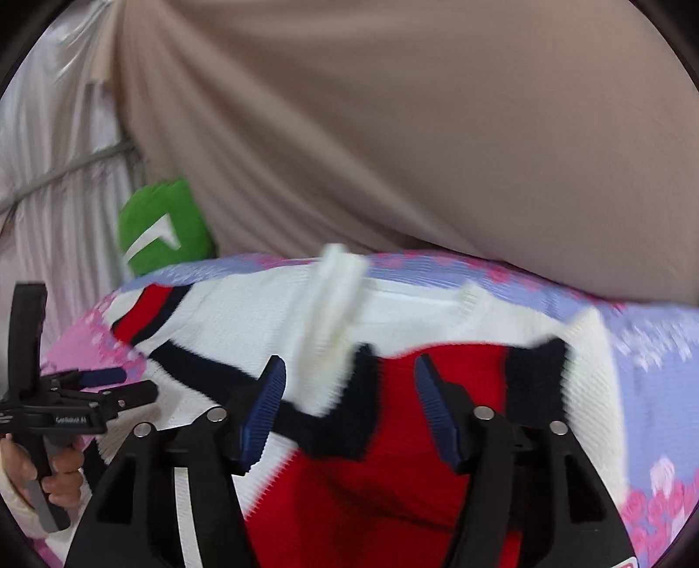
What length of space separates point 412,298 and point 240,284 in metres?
0.220

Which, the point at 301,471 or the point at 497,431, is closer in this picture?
the point at 497,431

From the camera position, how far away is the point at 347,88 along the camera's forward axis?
23.3cm

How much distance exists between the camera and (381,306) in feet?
0.818

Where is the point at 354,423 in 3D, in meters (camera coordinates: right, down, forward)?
(0.002, 0.088, 0.169)

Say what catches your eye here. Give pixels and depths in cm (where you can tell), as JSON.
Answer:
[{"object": "bedspread", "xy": [655, 372]}, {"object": "folded red sleeve", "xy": [477, 371], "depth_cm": 17.1}]

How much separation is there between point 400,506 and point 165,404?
22.8 cm

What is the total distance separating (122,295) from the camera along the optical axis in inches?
18.56

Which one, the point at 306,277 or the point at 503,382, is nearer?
the point at 503,382

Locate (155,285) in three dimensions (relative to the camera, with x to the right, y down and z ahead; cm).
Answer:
(-38.7, -1.6, 43.3)

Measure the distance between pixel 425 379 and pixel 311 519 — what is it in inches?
4.36

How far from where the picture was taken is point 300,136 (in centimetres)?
31.6

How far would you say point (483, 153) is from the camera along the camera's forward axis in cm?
22.0

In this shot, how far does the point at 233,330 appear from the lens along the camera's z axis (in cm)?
27.5

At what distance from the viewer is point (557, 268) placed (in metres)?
0.254

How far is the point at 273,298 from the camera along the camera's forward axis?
11.41 inches

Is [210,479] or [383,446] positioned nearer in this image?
[210,479]

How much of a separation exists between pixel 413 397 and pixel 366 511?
0.278ft
